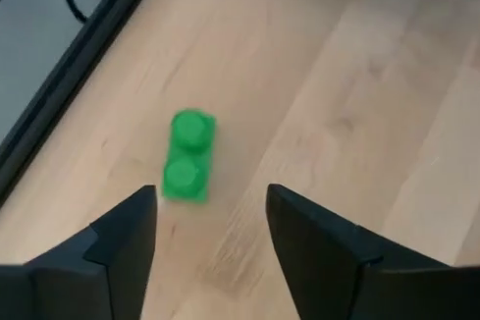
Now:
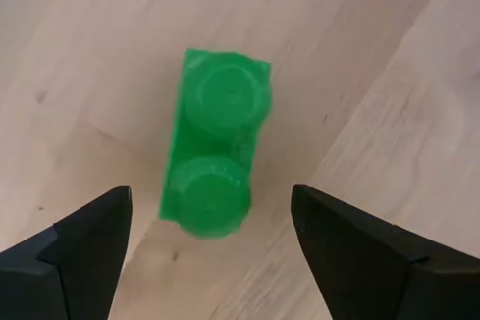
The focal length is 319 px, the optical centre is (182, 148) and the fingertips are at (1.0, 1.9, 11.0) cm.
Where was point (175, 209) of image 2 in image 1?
[168, 188]
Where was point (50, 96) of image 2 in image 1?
[108, 143]
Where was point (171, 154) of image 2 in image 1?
[166, 163]
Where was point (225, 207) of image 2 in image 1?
[192, 183]
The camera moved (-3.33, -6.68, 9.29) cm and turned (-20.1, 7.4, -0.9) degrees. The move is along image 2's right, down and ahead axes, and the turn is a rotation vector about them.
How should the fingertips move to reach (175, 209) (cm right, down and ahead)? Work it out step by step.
Match in image 1: (168, 188)
Lens distortion: small
With the camera's turn undone = (168, 188) rotated by (20.1, -7.4, 0.9) degrees = (125, 74)
Disparity in y = 74 - 209 = -135 px
Pixels from centre = 74 - 148 = -74 px
Depth = (focal length * move down - pixels from centre * move ahead) / disparity = (319 * (-6.68) - (-74) * 9.29) / (-135) = (-2130.92 - (-687.46)) / (-135) = -1443.46 / (-135) = 10.7 cm
Right of the camera = (x - centre x) * depth / focal length = (175 - 182) * 10.7 / 319 = -0.2 cm
Down from the camera = (y - centre y) * depth / focal length = (209 - 148) * 10.7 / 319 = 2.0 cm
From the fingertips = (right, down, depth) - fingertips = (-0.2, 2.0, 10.7) - (1.0, 1.9, 11.0) = (-1.2, 0.1, -0.3) cm
If I closed now, would that point be between the fingertips? yes
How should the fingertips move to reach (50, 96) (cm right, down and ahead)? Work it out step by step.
Match in image 1: (108, 143)
Lens distortion: small
With the camera's turn undone = (108, 143) rotated by (20.1, -7.4, 0.9) degrees = (56, 21)
Disparity in y = 21 - 96 = -75 px
Pixels from centre = 21 - 148 = -127 px
Depth = (focal length * move down - pixels from centre * move ahead) / disparity = (319 * (-6.68) - (-127) * 9.29) / (-75) = (-2130.92 - (-1179.83)) / (-75) = -951.09 / (-75) = 12.7 cm
Right of the camera = (x - centre x) * depth / focal length = (50 - 182) * 12.7 / 319 = -5.3 cm
Down from the camera = (y - centre y) * depth / focal length = (96 - 148) * 12.7 / 319 = -2.1 cm
From the fingertips = (right, down, depth) - fingertips = (-5.3, -2.1, 12.7) - (1.0, 1.9, 11.0) = (-6.3, -4.0, 1.7) cm
If I closed now, would that point be between the fingertips? no
